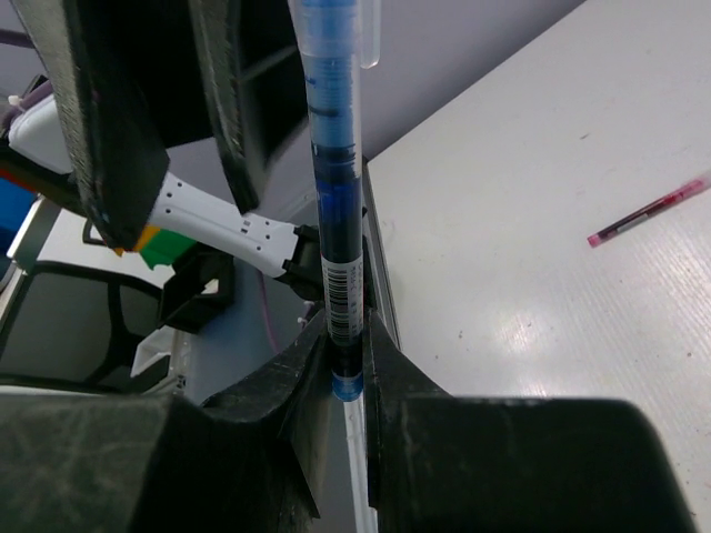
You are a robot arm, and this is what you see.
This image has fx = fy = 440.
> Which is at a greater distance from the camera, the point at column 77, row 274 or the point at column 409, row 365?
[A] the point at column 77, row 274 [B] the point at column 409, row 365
[A] the point at column 77, row 274
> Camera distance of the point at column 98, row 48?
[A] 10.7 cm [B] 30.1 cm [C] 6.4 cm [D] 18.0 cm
[A] 10.7 cm
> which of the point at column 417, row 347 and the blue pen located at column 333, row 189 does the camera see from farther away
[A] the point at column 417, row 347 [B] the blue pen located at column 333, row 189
[A] the point at column 417, row 347
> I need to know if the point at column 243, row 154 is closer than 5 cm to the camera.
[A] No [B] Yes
[A] No
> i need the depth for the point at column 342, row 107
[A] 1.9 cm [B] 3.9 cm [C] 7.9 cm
[C] 7.9 cm
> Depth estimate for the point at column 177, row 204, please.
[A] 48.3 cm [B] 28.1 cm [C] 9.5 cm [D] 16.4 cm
[A] 48.3 cm
